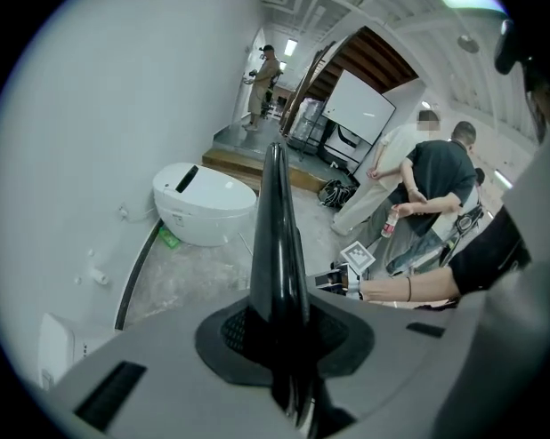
**Find the distance between point x=227, y=183 and the camera. Use centimetres. Roughly is fine. Reply in plain English.**
The depth at point x=227, y=183 is 93 centimetres.

**which is deeper point x=247, y=224 or point x=349, y=207
Reply in plain English.**
Of point x=247, y=224 and point x=349, y=207, the more distant from the viewpoint is point x=349, y=207.

**Estimate depth: point x=167, y=216. Use centimetres. Roughly is fine. Reply in plain English.**
Point x=167, y=216 has a depth from the camera of 74 centimetres.

**Tell me if point x=211, y=182 is nearer to the camera than 50 centimetres.**
no

**Need depth of point x=231, y=203 from the camera. Use centimetres. Roughly is fine. Reply in plain English.**
As far as I can tell, point x=231, y=203 is 83 centimetres from the camera.

**Give me the range from the camera to point x=311, y=113. Use centimetres. Roughly is fine. Reply in plain English.**
Looking through the camera, point x=311, y=113 is about 226 centimetres away.

**Give me the direct distance from point x=231, y=203 to point x=167, y=216. Use centimetres. Roughly is fine. Reply in plain English.**
The 3D distance between point x=231, y=203 and point x=167, y=216 comes to 43 centimetres.

**Roughly how far is point x=247, y=224 from point x=227, y=183 in the actual scene, in centimetres? Roughly is fine. Reply in plain English.**
The segment joining point x=247, y=224 and point x=227, y=183 has a length of 54 centimetres.

